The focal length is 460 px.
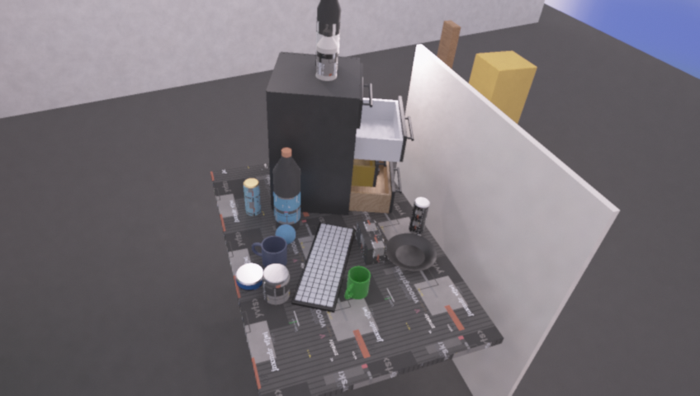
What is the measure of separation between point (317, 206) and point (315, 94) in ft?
1.437

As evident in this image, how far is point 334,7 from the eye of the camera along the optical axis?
1416 mm

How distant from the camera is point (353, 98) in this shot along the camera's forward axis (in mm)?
1392

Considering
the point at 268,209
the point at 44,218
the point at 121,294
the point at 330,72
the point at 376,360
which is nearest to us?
the point at 376,360

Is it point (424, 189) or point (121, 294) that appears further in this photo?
point (121, 294)

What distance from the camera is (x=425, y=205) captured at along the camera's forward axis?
5.091ft

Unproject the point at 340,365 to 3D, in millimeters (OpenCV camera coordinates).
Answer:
(-25, 441, 1222)

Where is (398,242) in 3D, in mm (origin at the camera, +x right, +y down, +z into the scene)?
(165, 154, 1581)

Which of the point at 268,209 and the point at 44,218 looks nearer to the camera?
the point at 268,209

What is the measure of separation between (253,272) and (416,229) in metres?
0.577

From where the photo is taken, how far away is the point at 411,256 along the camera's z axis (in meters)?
1.543

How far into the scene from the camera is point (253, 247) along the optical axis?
4.784 feet

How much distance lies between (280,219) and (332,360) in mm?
523

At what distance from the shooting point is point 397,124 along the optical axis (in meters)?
1.609

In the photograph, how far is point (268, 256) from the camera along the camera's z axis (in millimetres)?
1420

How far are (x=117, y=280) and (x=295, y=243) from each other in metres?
1.102

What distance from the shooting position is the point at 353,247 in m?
1.564

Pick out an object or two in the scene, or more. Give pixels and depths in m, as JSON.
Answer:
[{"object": "keyboard", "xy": [324, 268], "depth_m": 1.457}, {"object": "can", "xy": [418, 215], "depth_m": 1.574}, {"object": "mug", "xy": [357, 288], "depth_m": 1.361}, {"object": "jar", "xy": [276, 284], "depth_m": 1.297}]
